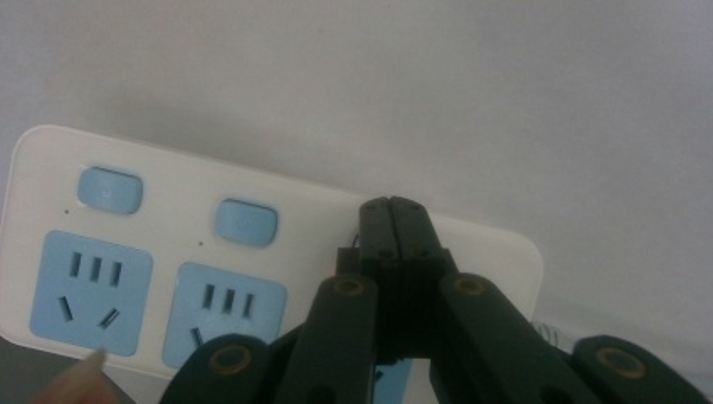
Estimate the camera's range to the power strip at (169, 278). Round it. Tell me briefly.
I'd say 11 cm.
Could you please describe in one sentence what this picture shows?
A dark robotic gripper is in front of a white power strip with light blue sockets and switches, with a fingertip-like shape at the lower left and a pale surface behind.
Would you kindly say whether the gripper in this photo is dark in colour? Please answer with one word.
Yes
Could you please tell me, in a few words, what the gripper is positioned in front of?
A white power strip
